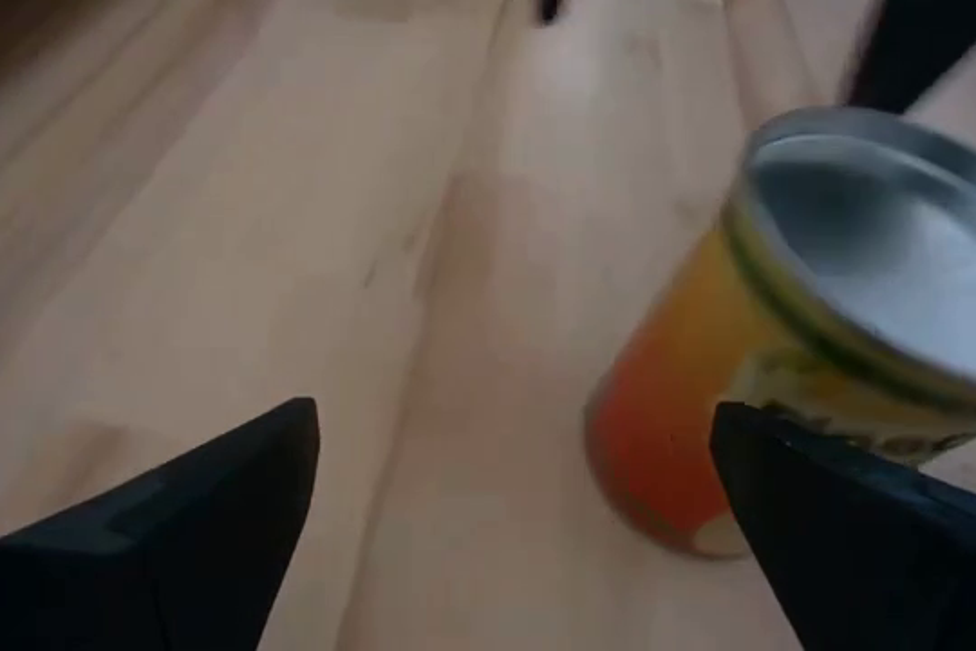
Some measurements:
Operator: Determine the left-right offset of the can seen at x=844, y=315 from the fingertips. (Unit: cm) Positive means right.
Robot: 5.0
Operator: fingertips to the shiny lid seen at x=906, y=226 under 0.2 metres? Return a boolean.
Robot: True
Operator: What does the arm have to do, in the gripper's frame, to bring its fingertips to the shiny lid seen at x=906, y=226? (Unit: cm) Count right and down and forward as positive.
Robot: 7.4, -3.6, 1.6
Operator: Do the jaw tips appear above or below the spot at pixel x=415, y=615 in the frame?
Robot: Above
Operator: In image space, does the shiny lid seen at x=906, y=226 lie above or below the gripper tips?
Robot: Above
